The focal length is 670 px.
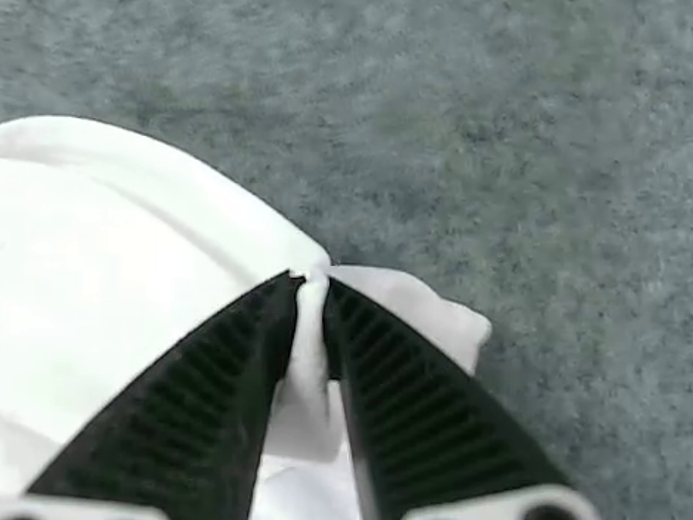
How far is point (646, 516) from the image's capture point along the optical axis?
19.9cm

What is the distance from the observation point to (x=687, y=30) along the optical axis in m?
0.22

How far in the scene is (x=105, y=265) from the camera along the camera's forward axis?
0.16m

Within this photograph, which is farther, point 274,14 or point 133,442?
point 274,14

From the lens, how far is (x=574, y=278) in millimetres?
203

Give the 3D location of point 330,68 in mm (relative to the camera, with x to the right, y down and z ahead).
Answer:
(-5, -56, 195)

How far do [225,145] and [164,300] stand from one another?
0.05m

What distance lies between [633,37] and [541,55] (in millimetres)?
32

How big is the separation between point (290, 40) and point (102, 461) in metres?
0.14

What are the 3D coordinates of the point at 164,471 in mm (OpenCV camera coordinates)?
(-23, 27, 87)

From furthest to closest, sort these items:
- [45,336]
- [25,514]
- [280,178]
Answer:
1. [280,178]
2. [45,336]
3. [25,514]

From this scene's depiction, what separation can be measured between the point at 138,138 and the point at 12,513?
106mm

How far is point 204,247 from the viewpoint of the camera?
0.16m

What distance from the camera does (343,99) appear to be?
0.20m

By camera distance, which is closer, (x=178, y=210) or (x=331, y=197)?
(x=178, y=210)

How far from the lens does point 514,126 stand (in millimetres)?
204

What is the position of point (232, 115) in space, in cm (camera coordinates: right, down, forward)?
(-3.2, -4.1, 18.8)

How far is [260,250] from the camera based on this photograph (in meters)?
0.16

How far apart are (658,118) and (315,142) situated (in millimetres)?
110

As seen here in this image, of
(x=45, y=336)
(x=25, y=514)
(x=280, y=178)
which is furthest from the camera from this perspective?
(x=280, y=178)

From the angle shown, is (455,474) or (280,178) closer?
(455,474)

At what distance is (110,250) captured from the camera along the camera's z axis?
0.16 metres
